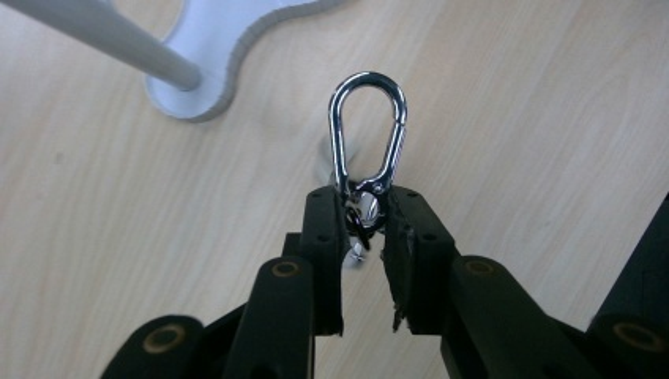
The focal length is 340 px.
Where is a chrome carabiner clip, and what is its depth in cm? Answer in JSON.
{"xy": [374, 185], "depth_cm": 11.6}
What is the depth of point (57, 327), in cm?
26.3
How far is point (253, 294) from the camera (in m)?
0.06
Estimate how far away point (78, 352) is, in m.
0.26
